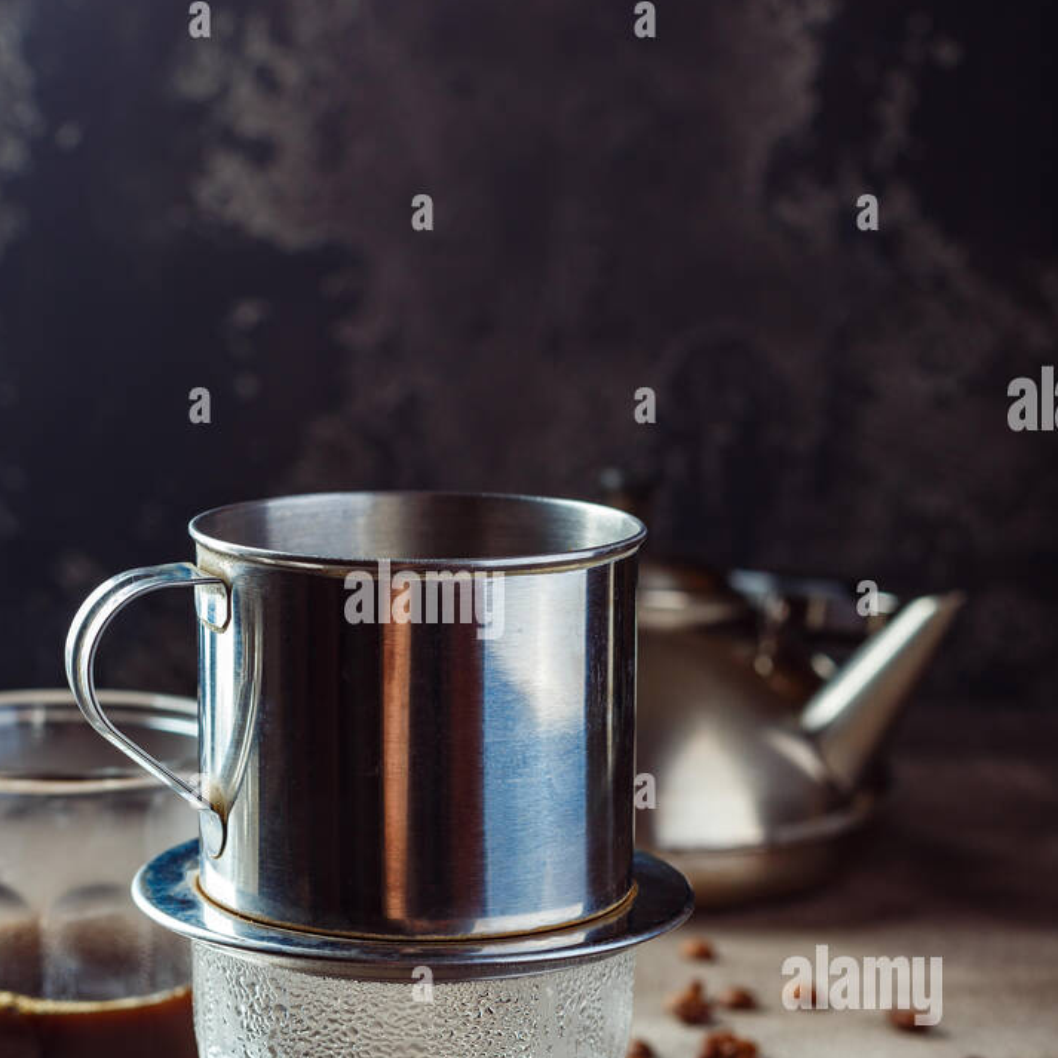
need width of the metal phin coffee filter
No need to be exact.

97 mm

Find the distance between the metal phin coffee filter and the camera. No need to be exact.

550 mm

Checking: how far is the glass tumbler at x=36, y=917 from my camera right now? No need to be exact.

685 mm

